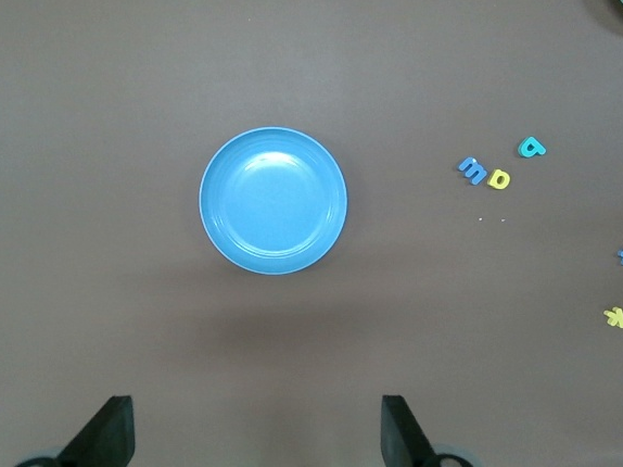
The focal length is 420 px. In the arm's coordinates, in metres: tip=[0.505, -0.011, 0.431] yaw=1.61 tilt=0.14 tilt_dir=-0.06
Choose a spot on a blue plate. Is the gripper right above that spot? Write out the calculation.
Blue plate: at (274, 194)
Spot straight below the gripper: (282, 219)
Offset right in the picture ≈ -0.011 m
Offset up in the picture ≈ 0.033 m
Picture right, in the arm's axes = (cos(yaw), sin(yaw)) = (cos(1.61), sin(1.61)) = (-0.039, 0.999)
Picture up, in the arm's axes = (-sin(yaw), cos(yaw)) = (-0.999, -0.039)
Move = offset right × picture right + offset up × picture up = -0.011 × (-0.039, 0.999) + 0.033 × (-0.999, -0.039) = (-0.033, -0.012) m
Goal = tip + move = (0.505, -0.011) + (-0.033, -0.012) = (0.472, -0.023) m
Length of the move = √((-0.033)² + (-0.012)²) = 0.035 m
Lined up (within 0.02 m)? 0.035 ≥ 0.02, so no
